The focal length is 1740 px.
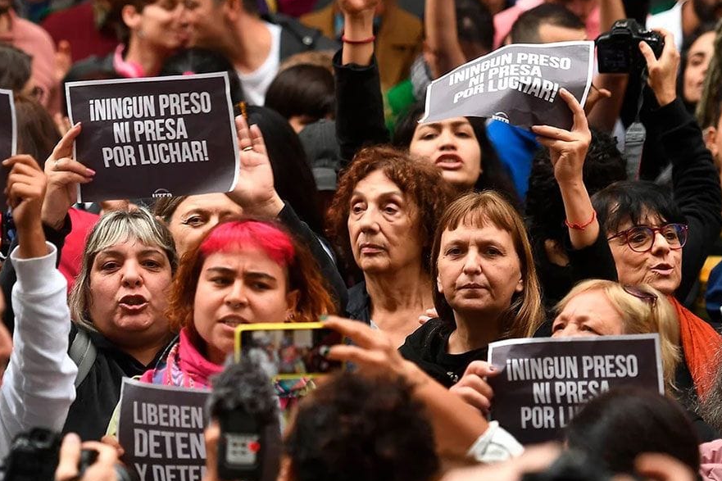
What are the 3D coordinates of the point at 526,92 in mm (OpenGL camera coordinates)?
(483, 433, -5106)

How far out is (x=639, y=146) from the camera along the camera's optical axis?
6.25 m

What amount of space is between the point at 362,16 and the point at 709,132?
5.71ft

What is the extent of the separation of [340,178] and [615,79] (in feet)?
3.94

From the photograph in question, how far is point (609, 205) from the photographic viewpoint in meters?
5.66

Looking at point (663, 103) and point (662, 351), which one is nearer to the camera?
point (662, 351)

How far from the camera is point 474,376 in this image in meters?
4.28

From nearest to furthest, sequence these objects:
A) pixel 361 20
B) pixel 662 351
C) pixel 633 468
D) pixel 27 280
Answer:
pixel 633 468 → pixel 27 280 → pixel 662 351 → pixel 361 20

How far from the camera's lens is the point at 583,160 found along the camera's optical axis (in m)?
5.34

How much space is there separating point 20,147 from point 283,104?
1.60 metres

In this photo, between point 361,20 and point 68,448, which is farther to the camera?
point 361,20

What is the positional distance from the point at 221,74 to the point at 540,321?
3.81 feet

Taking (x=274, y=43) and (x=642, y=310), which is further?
(x=274, y=43)

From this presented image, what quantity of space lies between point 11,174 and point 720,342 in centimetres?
223

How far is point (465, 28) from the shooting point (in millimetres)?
7669

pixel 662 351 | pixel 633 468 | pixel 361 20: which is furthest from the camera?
pixel 361 20

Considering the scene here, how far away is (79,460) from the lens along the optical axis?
344 cm

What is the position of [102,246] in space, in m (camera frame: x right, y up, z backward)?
(-0.77, -0.02, -5.22)

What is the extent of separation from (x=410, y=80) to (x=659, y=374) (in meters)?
3.91

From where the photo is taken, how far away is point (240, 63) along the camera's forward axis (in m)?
8.03

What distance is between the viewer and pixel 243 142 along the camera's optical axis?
17.5 feet

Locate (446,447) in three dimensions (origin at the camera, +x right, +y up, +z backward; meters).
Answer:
(0.19, -0.45, -3.81)

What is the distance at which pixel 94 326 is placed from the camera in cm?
517
